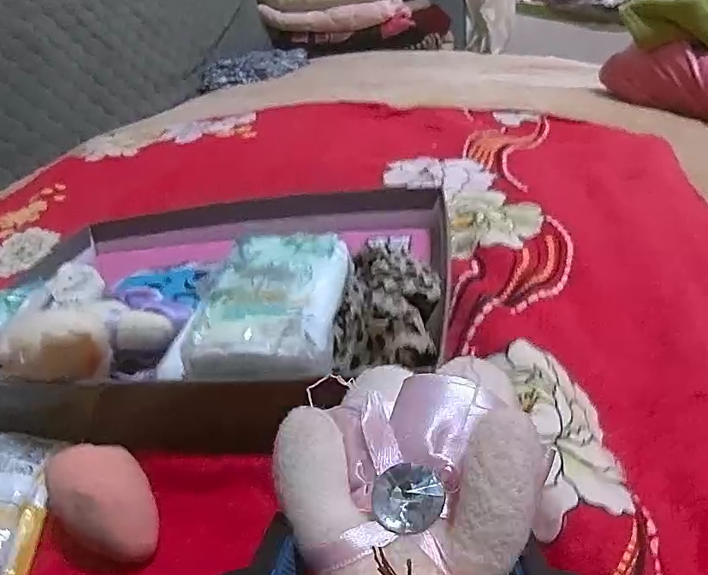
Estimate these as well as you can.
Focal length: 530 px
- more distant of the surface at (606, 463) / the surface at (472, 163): the surface at (472, 163)
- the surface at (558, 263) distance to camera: 31.7cm
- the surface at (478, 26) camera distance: 240.6cm
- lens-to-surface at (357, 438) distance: 11.8cm
